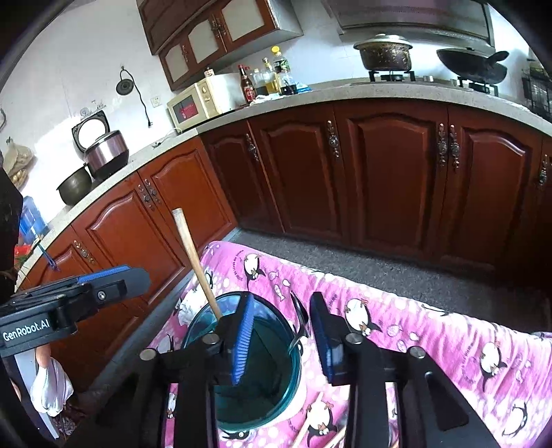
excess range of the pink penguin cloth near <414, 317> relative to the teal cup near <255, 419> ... 7.6 centimetres.
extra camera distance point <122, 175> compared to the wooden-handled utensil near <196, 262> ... 58.6 centimetres.
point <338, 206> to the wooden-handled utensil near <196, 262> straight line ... 82.7 centimetres.
